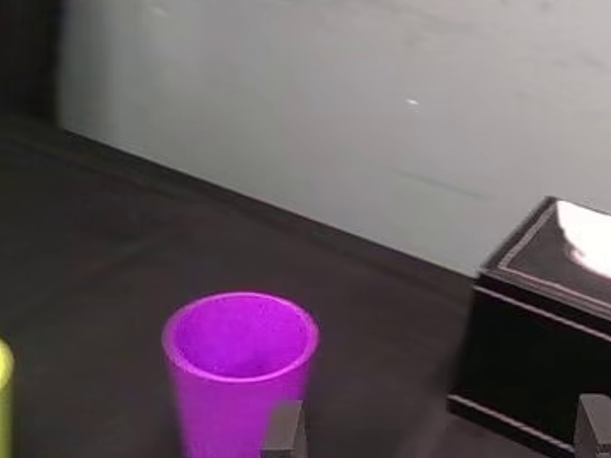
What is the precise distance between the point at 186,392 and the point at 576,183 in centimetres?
53.9

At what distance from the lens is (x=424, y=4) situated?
2.371ft

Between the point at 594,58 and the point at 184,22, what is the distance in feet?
1.810

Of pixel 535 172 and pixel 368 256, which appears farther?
pixel 535 172

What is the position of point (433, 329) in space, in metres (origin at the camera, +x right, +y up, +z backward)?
(0.087, -0.068, -0.451)

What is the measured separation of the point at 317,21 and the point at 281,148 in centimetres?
18.1

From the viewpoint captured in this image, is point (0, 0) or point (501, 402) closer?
point (501, 402)

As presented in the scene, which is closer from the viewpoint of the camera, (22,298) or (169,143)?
(22,298)

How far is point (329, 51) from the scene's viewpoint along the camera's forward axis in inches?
32.13

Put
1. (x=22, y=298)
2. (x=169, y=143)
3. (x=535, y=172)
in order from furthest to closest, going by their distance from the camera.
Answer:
(x=169, y=143), (x=535, y=172), (x=22, y=298)

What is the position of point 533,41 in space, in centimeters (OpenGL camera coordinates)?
(23.6, 19.5, -66.6)

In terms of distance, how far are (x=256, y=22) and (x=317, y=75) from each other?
4.31 inches

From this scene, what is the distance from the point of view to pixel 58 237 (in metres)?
0.527

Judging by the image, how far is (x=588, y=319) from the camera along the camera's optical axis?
1.016ft

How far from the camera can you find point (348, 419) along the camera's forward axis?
0.373 metres

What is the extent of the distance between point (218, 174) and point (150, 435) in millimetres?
663

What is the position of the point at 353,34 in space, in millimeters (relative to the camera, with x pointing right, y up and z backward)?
(57, 231, -789)

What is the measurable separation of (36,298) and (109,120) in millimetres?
677

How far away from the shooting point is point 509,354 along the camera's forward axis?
343 millimetres

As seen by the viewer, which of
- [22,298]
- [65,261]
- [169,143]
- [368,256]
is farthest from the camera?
[169,143]

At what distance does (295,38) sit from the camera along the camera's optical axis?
0.838 metres

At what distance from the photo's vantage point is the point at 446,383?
15.84 inches

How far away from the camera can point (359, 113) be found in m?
0.820
